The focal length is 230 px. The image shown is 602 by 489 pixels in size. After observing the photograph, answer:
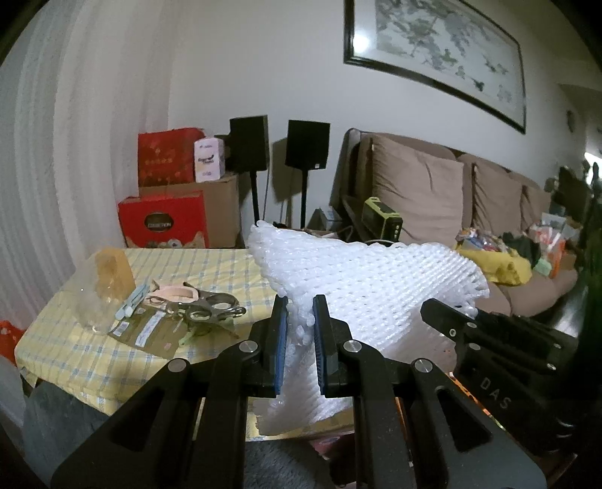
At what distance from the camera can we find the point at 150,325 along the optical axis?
273mm

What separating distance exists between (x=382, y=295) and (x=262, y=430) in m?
0.11

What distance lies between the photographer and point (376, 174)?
94.3 centimetres

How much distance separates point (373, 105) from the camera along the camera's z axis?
104.2 cm

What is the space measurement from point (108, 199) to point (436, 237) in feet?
4.10

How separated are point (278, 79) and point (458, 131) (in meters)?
1.13

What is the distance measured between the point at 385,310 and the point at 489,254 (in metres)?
0.98

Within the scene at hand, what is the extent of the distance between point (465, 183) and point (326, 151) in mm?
795

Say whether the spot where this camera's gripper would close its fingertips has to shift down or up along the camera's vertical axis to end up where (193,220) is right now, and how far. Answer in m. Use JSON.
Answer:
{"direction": "up", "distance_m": 0.108}

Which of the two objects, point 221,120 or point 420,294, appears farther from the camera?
point 221,120

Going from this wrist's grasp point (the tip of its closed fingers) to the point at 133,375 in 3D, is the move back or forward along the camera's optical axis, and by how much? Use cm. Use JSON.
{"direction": "forward", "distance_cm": 6.3}

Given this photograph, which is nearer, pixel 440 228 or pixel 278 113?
pixel 440 228

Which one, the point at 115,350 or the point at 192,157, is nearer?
the point at 115,350

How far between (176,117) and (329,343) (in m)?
1.27

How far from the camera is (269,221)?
1277 mm

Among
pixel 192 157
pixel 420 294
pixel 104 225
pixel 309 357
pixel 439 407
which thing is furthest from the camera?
pixel 192 157

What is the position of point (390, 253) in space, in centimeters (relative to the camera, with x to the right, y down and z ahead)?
(6.7, 0.8, 16.0)

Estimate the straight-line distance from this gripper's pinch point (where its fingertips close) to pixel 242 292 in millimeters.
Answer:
266

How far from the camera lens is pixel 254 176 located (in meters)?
0.95

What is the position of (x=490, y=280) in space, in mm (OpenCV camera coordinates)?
(821, 162, 738)

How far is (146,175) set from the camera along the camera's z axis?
0.70 meters

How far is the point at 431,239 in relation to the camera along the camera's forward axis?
903mm

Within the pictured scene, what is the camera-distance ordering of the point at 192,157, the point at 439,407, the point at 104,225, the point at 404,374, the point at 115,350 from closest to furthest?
the point at 439,407 < the point at 404,374 < the point at 115,350 < the point at 104,225 < the point at 192,157

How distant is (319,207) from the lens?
1.26 m

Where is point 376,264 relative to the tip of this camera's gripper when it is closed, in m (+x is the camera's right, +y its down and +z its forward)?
(0.052, -0.020, 0.019)

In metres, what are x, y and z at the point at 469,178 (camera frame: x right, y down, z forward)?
(0.958, -0.359, 1.009)

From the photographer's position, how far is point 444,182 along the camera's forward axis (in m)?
0.95
